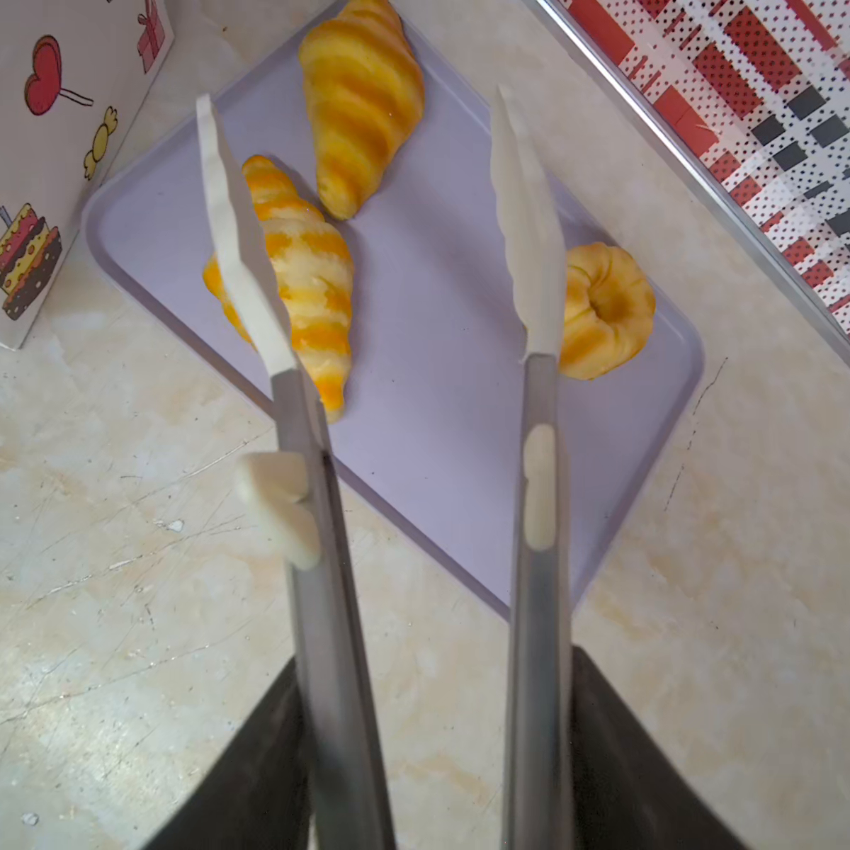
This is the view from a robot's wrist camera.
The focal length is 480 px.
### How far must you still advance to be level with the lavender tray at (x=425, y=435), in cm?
About 21.9 centimeters, forward only.

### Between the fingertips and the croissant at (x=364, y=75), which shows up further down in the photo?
In the photo, the fingertips appear further down.

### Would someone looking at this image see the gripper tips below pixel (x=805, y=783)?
No.

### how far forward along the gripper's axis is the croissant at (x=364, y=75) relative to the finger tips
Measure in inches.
It's 11.5 inches.

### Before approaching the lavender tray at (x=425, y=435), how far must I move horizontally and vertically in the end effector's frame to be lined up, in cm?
You'd move 0.7 centimeters to the left and 6.5 centimeters down.

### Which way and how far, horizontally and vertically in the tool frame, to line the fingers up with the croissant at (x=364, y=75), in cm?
The alignment correction needed for the croissant at (x=364, y=75) in the tool frame is 4.6 centimeters to the left and 13.4 centimeters up.

